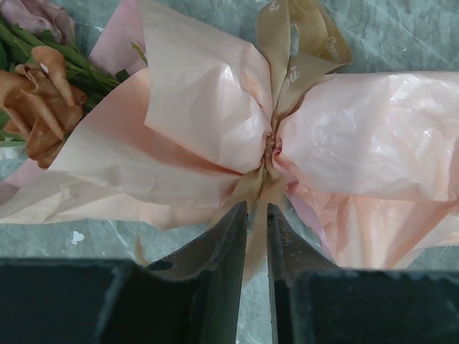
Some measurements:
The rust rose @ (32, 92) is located 0.13 metres from the end effector's fingertips.
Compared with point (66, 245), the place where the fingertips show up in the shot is higher.
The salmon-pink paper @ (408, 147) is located 0.11 metres from the end effector's fingertips.
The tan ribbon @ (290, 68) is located 0.10 metres from the end effector's fingertips.
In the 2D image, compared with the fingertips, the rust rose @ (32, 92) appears higher.
